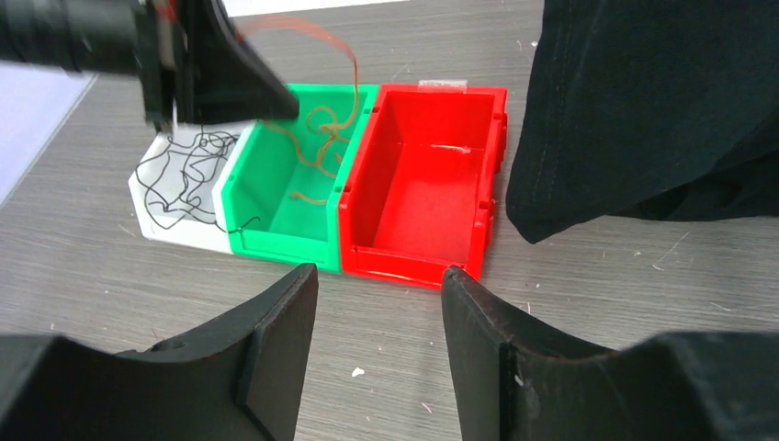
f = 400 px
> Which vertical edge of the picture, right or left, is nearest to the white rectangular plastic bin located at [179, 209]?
left
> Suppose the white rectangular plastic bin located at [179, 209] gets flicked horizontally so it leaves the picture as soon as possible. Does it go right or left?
left
